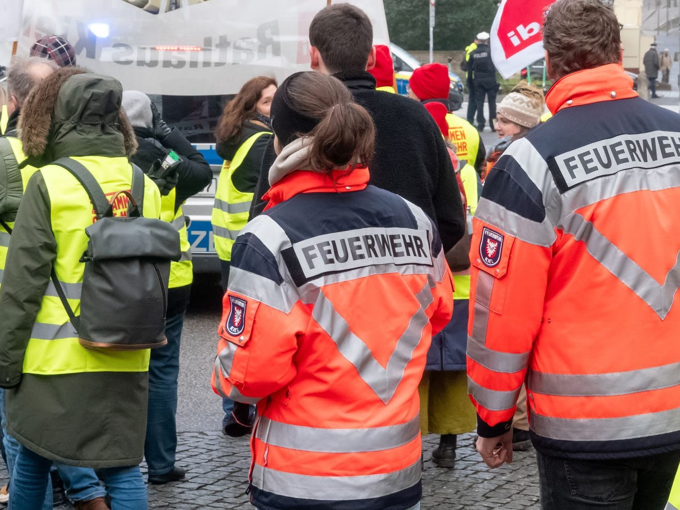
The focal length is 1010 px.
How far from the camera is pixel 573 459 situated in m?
2.70

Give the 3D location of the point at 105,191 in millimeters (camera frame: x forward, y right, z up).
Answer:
(3577, -828, 222)

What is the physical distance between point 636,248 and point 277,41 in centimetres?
505

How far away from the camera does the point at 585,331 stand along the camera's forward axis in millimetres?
2680

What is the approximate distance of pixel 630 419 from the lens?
2.67 metres

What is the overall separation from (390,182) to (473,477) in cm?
199

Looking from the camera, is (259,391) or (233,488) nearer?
(259,391)

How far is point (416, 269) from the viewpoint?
271cm

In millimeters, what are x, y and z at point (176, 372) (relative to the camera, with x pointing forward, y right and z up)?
(4830, -778, -562)

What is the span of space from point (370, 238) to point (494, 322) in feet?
1.43

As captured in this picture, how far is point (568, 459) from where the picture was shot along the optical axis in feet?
8.92

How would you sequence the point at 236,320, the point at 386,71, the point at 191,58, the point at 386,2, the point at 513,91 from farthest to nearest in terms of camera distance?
the point at 386,2 > the point at 191,58 > the point at 513,91 > the point at 386,71 > the point at 236,320

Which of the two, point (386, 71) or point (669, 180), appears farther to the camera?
point (386, 71)

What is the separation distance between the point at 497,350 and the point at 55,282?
159cm

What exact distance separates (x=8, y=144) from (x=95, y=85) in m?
0.54

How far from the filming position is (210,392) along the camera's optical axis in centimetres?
649

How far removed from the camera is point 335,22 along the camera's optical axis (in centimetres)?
353

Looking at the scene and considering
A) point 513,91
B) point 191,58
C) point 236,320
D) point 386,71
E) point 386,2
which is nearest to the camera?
point 236,320

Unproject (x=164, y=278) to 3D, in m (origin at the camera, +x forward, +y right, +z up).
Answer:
(3.58, -0.62, -0.08)

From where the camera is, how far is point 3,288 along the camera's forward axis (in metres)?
3.45

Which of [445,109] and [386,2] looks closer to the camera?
[445,109]

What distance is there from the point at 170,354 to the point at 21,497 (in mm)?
1216

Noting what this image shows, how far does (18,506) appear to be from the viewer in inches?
144
